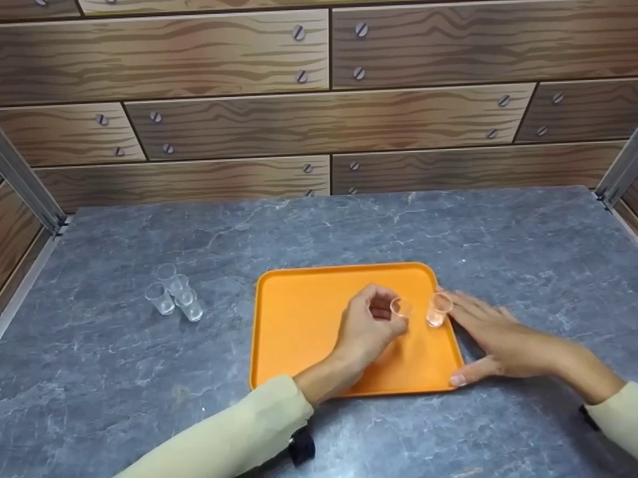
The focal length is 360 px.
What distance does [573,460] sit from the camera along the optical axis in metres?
0.450

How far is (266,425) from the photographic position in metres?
0.387

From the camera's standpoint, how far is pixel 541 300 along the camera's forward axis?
59.7 centimetres

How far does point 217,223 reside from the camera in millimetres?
735

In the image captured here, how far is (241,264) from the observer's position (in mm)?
661

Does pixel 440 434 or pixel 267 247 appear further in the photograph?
pixel 267 247

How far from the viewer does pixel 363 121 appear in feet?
2.131

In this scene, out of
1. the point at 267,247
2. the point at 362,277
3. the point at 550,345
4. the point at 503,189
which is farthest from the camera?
the point at 503,189

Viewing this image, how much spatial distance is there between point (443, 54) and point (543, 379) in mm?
506

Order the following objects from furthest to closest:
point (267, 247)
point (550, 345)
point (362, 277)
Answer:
point (267, 247) → point (362, 277) → point (550, 345)

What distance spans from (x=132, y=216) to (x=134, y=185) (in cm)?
6.6

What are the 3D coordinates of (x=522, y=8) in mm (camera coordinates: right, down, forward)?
(296, -337, 521)

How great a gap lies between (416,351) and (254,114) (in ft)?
1.560

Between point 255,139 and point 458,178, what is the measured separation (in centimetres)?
42.2

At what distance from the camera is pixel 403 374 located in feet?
1.701

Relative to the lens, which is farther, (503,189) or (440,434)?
(503,189)

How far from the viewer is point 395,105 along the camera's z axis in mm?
628

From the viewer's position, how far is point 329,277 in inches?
24.55

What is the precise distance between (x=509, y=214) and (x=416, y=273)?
0.868 feet

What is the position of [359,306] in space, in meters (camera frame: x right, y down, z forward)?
(0.055, 0.092, 0.493)

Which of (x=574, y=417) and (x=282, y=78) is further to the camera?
(x=282, y=78)

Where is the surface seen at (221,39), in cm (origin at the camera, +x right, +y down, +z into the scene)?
(-14.7, -30.1, 53.6)

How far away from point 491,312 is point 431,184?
31.7 cm
